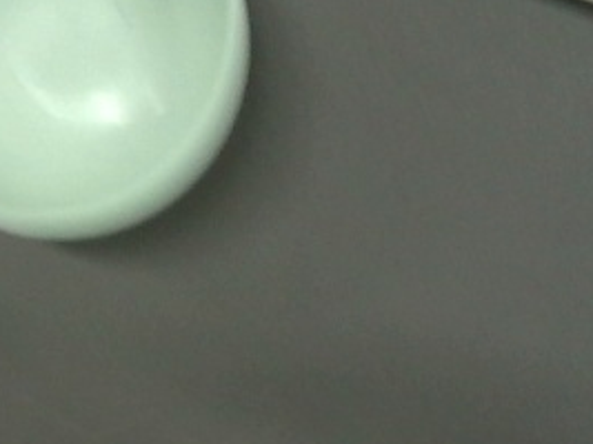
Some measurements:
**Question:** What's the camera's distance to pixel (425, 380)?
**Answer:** about 36.9 cm

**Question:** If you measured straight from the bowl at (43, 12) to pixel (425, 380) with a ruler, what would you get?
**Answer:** about 21.6 cm

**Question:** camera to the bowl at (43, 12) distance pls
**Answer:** about 33.0 cm

